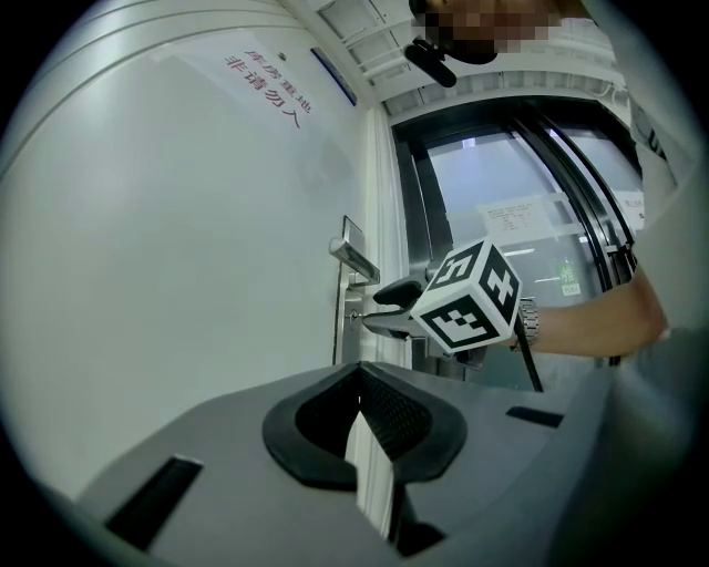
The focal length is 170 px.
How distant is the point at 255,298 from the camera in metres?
0.162

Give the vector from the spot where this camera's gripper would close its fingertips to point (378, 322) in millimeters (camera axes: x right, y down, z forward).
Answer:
(26, 1, 113)

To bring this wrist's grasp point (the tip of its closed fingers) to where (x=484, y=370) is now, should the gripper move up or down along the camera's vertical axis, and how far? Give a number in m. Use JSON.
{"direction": "down", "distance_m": 0.270}

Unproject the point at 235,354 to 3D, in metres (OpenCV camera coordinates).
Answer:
(-0.112, 0.069, 0.133)

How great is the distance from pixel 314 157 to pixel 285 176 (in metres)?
0.099

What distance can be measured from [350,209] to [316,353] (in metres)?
0.293

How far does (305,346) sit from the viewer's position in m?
0.209

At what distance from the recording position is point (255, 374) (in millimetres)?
144

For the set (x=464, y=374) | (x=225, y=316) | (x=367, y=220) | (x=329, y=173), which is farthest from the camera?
(x=464, y=374)

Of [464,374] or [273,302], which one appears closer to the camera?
[273,302]

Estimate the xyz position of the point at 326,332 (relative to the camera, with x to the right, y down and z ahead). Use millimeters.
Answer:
(-41, 76, 246)

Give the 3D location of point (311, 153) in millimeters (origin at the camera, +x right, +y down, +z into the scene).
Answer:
(-76, -238, 257)

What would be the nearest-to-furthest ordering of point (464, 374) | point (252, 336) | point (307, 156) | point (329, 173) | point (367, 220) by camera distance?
point (252, 336) < point (307, 156) < point (329, 173) < point (367, 220) < point (464, 374)

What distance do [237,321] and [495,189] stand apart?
105.1cm

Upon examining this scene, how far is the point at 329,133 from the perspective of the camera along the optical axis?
31.1 cm

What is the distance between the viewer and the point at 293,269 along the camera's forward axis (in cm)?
21.0

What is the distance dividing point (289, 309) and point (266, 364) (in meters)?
0.070

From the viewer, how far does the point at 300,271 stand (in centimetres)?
22.0

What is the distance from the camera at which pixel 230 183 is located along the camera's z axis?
139mm

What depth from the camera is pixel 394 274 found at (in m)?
0.404

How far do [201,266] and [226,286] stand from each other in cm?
3.0

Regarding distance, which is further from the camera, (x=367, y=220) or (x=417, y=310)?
(x=367, y=220)

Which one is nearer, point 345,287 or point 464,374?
point 345,287

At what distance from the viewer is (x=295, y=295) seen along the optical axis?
0.208 meters

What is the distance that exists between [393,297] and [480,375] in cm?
56.3

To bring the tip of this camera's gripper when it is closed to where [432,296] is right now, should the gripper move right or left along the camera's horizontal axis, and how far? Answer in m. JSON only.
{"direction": "right", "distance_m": 0.059}

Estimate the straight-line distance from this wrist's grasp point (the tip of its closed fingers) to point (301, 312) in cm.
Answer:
12.9
